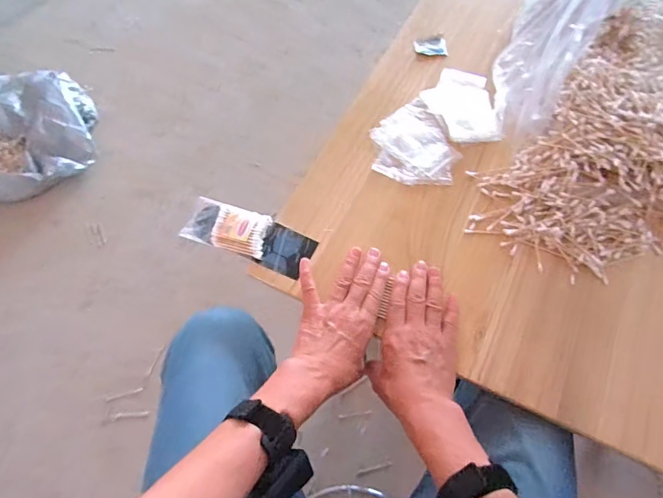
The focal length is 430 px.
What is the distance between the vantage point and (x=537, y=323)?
49.2 centimetres

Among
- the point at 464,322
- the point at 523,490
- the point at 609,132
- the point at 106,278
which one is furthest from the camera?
the point at 106,278

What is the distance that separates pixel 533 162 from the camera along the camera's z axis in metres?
0.576

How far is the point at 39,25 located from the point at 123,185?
809 millimetres

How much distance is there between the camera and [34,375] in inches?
38.04

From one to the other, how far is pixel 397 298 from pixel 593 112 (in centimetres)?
36.0

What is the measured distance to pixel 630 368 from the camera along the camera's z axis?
1.516ft

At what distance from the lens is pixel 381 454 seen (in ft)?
2.971

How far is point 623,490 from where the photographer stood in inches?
33.80

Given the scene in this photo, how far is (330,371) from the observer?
423 millimetres

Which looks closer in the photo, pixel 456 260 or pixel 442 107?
pixel 456 260

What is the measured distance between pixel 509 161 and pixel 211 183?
34.24 inches

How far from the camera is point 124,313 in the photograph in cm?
101.1

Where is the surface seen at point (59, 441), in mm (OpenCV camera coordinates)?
(-577, 409, 904)

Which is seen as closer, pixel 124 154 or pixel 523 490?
pixel 523 490

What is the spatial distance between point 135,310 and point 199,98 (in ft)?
2.296

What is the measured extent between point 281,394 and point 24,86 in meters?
1.375

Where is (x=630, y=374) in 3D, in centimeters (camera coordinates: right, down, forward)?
(32.3, 13.6, 45.9)

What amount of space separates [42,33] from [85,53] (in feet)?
0.690

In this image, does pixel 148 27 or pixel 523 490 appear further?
pixel 148 27

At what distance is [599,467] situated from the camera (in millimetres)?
881

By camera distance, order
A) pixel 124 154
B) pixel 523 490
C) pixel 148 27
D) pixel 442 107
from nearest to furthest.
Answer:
pixel 523 490, pixel 442 107, pixel 124 154, pixel 148 27

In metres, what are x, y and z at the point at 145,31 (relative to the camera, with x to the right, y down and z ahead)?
(-0.652, -0.765, 1.495)
